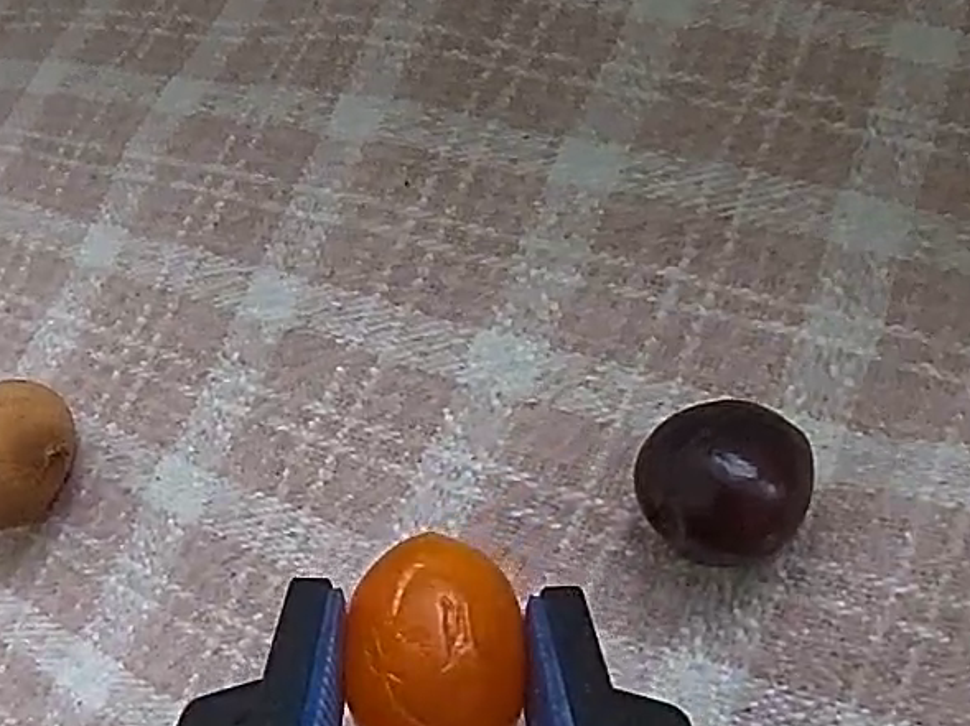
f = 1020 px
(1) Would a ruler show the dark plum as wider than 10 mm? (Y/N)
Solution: Y
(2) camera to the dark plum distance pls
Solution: around 125 mm
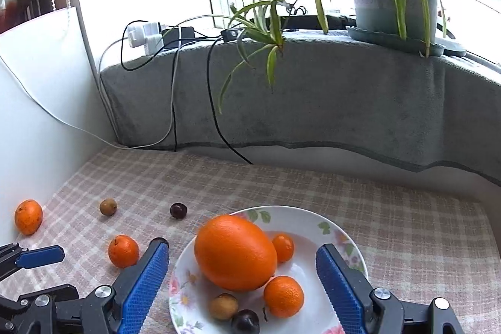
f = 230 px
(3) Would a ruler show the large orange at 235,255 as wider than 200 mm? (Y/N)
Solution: N
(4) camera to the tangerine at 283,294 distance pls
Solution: around 168 mm
